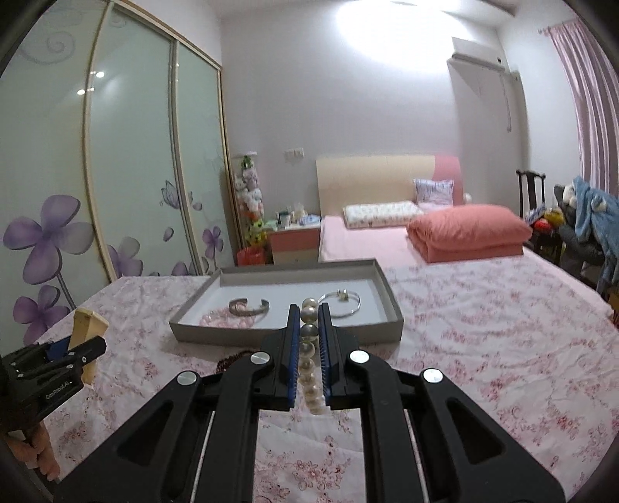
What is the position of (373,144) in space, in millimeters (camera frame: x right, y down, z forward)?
(624, -1051, 2116)

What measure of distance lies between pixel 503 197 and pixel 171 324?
3.188 meters

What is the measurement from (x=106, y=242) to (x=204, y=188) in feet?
3.603

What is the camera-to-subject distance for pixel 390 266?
1.239m

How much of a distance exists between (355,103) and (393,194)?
3.225 ft

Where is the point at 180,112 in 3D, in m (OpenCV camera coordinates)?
(-0.976, -1.054, 1.383)

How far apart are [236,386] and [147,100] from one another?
1.726 m

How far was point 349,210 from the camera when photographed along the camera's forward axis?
2.082m

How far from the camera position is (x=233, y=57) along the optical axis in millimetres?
1878

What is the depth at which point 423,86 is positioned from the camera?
184.3 cm

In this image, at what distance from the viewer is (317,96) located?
2005mm

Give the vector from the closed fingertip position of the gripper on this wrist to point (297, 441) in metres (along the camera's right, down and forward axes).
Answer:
(-0.012, 0.135, 0.036)

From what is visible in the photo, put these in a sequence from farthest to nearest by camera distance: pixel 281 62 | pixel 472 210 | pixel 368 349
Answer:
pixel 281 62
pixel 472 210
pixel 368 349

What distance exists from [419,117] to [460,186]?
2.731ft

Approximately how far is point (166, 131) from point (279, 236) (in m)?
1.317

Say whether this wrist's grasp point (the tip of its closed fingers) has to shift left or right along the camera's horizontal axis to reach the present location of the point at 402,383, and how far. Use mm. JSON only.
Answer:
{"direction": "right", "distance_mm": 29}

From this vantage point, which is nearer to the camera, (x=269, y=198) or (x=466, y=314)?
(x=466, y=314)

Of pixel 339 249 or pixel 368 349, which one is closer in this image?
pixel 368 349

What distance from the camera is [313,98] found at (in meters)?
2.015

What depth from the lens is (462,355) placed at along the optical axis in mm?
228

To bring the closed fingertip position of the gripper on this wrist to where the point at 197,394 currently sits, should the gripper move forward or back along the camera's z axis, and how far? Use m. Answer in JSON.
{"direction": "back", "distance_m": 0.073}

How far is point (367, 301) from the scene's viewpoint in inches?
14.90

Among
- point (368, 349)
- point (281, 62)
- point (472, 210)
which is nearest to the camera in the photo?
point (368, 349)

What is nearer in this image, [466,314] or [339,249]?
[466,314]

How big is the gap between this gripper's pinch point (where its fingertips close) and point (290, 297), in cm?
29.8

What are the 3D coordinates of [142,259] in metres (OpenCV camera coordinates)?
(-0.949, 0.047, 1.117)

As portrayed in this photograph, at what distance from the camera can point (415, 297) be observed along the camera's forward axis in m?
0.371
